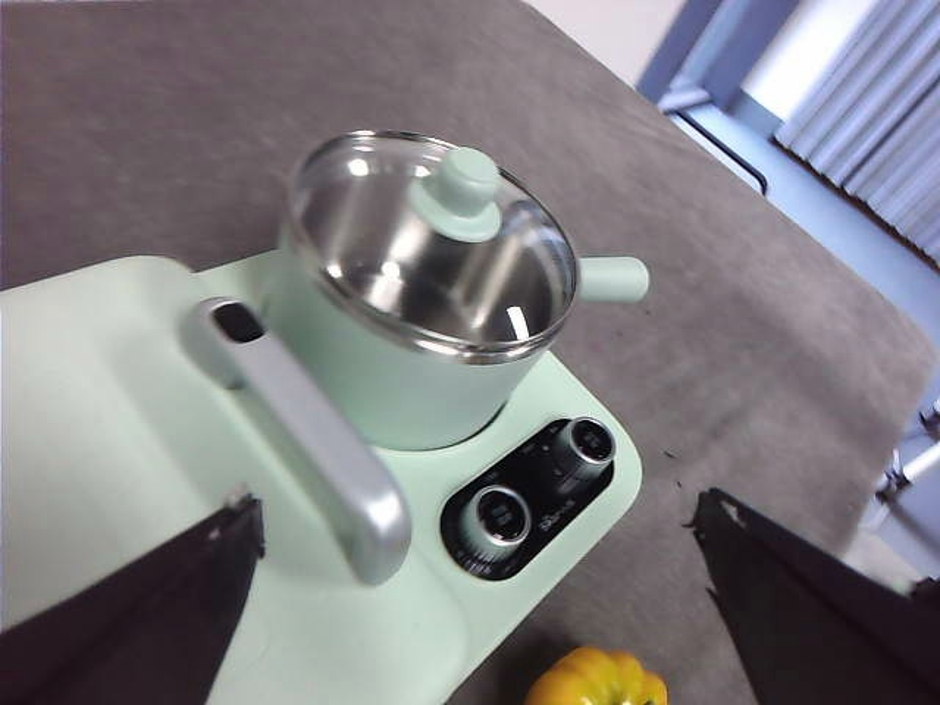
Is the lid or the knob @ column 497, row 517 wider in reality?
lid

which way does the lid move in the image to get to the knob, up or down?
down

